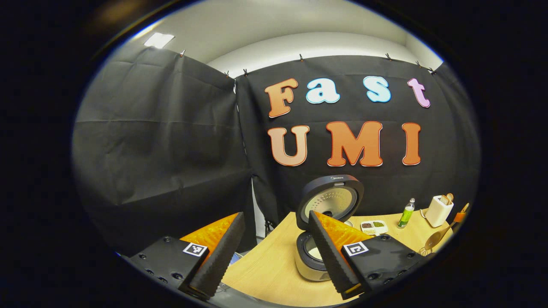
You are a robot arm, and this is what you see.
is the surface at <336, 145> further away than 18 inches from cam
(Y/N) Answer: Y
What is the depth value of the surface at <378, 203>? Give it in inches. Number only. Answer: 25.5
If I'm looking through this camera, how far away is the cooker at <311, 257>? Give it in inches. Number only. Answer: 11.3
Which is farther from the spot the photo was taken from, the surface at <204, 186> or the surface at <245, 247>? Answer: surface at <245, 247>
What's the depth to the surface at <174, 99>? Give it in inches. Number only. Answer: 23.0
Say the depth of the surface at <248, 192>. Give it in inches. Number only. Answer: 43.8
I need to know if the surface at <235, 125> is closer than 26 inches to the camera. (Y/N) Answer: N
